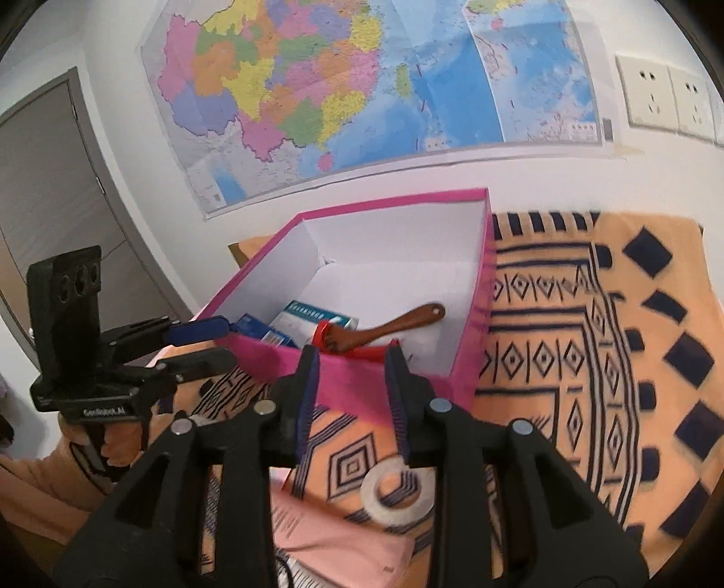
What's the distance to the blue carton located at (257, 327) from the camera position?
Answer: 30.8 cm.
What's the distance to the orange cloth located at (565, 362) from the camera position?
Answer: 19.1 cm.
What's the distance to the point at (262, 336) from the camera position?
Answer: 29.4 cm.
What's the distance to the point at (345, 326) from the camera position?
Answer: 31.7 cm.
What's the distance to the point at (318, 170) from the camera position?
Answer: 43.5 cm.
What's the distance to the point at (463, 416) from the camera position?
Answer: 6.8 cm.
